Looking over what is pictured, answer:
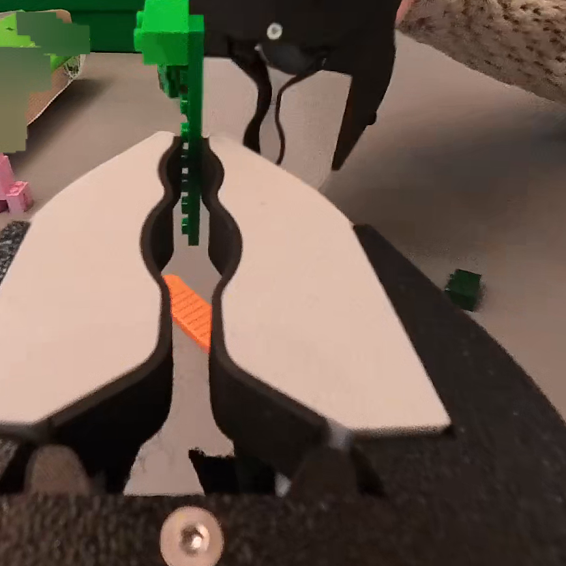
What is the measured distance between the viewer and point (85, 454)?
0.07 metres

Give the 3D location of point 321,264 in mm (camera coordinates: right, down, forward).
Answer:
(6, -4, 91)

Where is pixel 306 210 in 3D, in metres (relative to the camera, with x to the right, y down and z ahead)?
(0.004, -0.015, 0.101)

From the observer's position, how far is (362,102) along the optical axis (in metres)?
0.21

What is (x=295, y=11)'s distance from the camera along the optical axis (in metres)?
0.19

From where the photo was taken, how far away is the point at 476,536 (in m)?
0.07

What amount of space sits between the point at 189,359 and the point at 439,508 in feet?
0.53

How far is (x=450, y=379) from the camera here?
0.08 metres

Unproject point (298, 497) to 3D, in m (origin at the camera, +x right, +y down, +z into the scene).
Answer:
(0.001, 0.022, 0.063)

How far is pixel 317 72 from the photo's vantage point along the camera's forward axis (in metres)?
0.20

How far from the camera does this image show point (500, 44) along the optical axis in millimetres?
274

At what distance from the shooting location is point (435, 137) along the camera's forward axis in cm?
36.9

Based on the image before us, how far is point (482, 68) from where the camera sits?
0.982 feet
